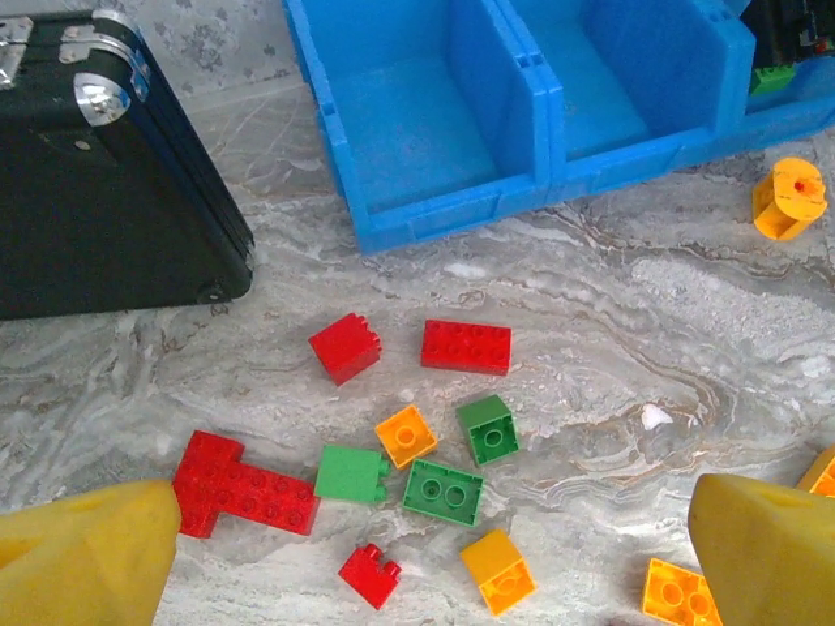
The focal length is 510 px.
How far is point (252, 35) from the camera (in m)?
0.492
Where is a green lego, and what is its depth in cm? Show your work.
Location: (441, 492)
Endpoints: (407, 482), (477, 501)
Apparent span = √((477 - 407)² + (501 - 482)²) = 73 px
Real span ≈ 4.8 cm
Distance from the camera = focal length × real span / apparent span = 510 × 4.8 / 73 = 33.5 cm
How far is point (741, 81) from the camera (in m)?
0.380
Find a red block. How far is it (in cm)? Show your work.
Location: (372, 579)
Endpoints: (351, 556), (392, 591)
Apparent span = √((392 - 351)² + (591 - 556)²) = 54 px
Real span ≈ 3.1 cm
Distance from the camera = focal length × real span / apparent span = 510 × 3.1 / 54 = 29.3 cm
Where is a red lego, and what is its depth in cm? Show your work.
Location: (213, 483)
Endpoints: (175, 476), (313, 519)
Apparent span = √((313 - 175)² + (519 - 476)²) = 145 px
Real span ≈ 9.7 cm
Distance from the camera = focal length × real span / apparent span = 510 × 9.7 / 145 = 34.1 cm
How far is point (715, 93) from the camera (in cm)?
38.9
